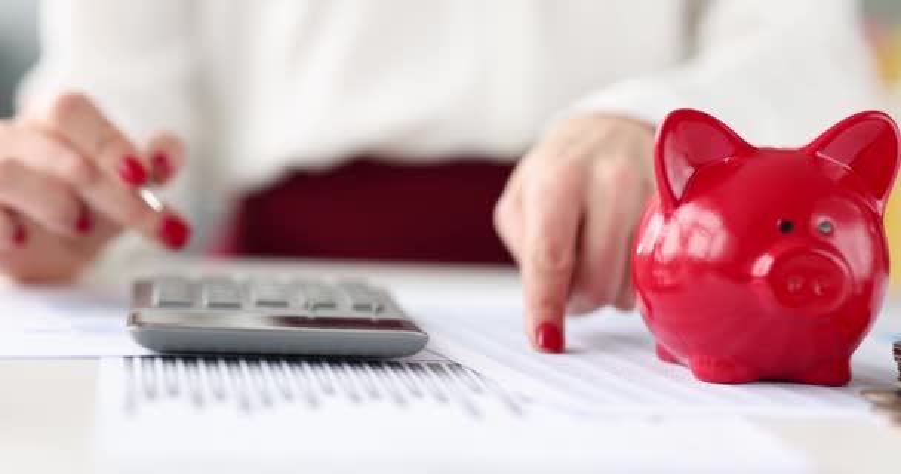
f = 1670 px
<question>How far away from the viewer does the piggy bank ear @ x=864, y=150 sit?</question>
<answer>roughly 68.5 centimeters</answer>
